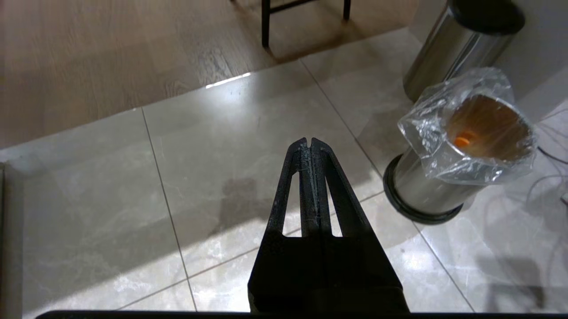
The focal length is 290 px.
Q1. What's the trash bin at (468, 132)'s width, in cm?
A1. 36.7 cm

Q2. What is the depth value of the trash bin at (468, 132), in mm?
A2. 727 mm

